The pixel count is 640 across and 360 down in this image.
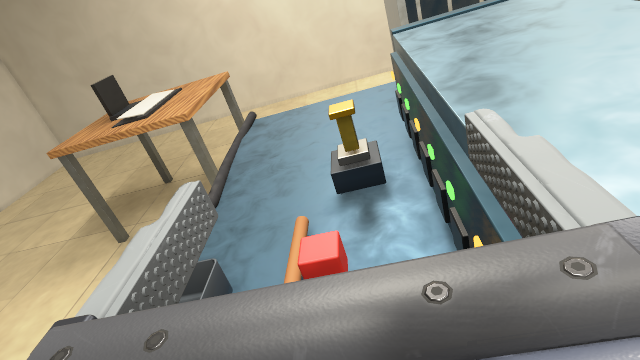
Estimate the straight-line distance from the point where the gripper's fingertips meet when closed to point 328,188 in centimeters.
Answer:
53.8

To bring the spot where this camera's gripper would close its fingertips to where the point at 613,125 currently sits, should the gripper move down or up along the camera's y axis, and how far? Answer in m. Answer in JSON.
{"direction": "up", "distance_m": 0.033}

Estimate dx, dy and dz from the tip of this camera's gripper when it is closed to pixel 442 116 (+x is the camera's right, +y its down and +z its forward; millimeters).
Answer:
(128, -64, 247)

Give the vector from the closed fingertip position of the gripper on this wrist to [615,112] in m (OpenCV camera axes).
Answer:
(0.208, -0.044, 0.111)

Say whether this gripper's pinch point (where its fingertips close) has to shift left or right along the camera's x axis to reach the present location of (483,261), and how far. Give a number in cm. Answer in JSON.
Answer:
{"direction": "right", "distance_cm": 2.3}

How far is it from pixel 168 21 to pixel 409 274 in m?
4.79

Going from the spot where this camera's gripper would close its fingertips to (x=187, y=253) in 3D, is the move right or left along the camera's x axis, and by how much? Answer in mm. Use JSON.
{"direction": "left", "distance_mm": 53}

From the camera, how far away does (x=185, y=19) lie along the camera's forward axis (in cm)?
415.0

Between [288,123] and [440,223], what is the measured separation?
25.48 inches

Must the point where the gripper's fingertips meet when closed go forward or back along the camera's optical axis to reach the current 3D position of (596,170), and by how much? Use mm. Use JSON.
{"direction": "forward", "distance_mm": 64}

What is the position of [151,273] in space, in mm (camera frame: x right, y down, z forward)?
(-52, 29, 115)

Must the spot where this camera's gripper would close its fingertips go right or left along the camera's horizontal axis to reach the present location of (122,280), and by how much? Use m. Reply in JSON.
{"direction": "left", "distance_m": 0.063}

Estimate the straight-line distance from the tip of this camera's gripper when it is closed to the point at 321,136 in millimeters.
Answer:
768

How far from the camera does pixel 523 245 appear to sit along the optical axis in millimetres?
62

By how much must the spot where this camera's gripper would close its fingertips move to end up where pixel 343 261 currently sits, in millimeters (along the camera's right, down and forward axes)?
(13, 63, 111)

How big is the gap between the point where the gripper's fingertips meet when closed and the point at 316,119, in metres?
0.89

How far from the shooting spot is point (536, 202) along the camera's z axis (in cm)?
9.1

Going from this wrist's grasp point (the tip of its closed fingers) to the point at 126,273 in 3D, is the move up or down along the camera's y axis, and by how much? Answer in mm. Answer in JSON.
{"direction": "down", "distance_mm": 33}

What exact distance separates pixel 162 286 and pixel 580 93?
34.0 centimetres

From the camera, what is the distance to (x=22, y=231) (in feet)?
11.07
